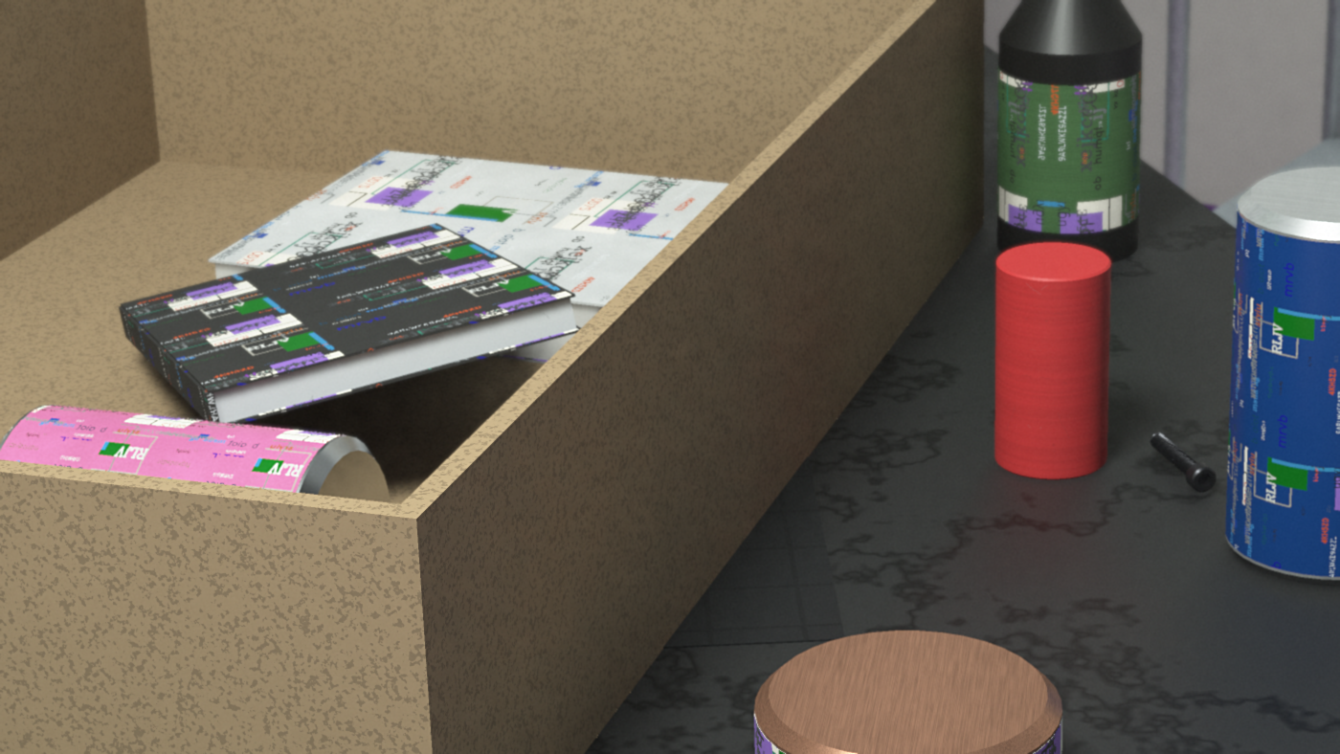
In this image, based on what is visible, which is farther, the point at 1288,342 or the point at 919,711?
the point at 1288,342

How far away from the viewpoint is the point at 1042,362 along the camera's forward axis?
41.88 inches

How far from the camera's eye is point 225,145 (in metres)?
1.440

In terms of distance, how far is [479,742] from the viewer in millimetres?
824

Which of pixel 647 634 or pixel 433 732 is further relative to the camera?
pixel 647 634

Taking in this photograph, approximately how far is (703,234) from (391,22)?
17.97 inches

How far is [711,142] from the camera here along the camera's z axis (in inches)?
53.51

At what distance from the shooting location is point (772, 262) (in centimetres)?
104.2

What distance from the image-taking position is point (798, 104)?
4.394 feet

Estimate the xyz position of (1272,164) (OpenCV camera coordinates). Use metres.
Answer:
(0.819, -0.290, 4.223)

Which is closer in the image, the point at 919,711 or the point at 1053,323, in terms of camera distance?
the point at 919,711

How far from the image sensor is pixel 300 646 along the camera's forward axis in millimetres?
794

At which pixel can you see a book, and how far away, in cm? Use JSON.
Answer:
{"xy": [343, 322], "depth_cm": 108.0}

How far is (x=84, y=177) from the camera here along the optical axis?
1.388 m

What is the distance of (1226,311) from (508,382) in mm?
288

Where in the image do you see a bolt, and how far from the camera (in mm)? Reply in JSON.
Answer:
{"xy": [1185, 463], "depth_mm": 1072}

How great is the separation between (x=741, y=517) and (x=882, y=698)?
0.187m

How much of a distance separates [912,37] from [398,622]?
48.2 cm

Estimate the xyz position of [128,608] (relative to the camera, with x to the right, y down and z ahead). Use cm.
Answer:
(-14.1, 6.0, 80.8)
